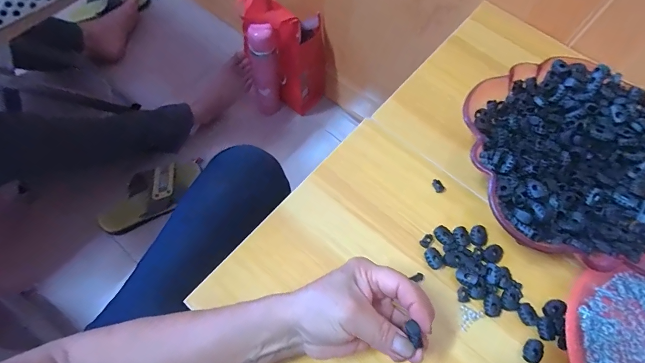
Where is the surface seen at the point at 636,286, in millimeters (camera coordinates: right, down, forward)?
(321, 107, 350)

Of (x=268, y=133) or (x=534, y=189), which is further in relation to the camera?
(x=268, y=133)

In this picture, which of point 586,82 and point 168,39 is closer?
point 586,82

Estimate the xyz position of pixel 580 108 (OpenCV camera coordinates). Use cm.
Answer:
(29.5, -8.4, 39.2)

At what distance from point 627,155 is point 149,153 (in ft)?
3.15

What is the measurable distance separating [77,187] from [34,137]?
6.42 inches

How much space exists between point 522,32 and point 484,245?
34.7cm

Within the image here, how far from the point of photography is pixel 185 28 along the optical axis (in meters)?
1.23

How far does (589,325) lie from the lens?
33.5cm

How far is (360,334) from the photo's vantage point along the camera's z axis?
25.8 cm

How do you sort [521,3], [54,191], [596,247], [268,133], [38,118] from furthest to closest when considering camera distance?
[268,133]
[54,191]
[38,118]
[521,3]
[596,247]

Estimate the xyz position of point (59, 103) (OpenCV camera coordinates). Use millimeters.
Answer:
(-568, -167, 740)

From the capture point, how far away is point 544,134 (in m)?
0.40

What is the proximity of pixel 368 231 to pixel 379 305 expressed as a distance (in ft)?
0.33

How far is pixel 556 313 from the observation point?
0.34m

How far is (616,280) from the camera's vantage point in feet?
1.16

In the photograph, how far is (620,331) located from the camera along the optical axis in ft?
1.10

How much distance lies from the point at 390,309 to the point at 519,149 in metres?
0.24

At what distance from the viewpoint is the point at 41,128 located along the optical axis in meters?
0.71

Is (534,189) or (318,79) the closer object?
(534,189)

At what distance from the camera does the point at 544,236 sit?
1.074 feet

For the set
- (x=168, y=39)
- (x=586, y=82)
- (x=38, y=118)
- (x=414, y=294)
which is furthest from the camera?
(x=168, y=39)

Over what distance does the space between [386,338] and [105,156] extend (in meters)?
0.85
